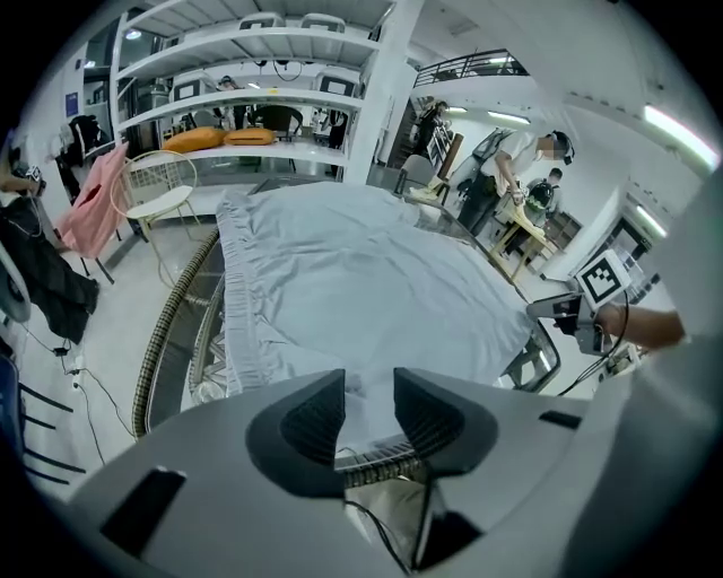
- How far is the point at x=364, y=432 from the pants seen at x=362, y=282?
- Just about 15.9 cm.
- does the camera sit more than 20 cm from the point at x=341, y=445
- No.
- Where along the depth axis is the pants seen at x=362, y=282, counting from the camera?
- The depth is 21.4 cm.
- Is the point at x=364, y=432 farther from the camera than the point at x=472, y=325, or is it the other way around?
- The point at x=472, y=325 sits farther back.
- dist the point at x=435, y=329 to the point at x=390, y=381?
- roughly 8.9 cm
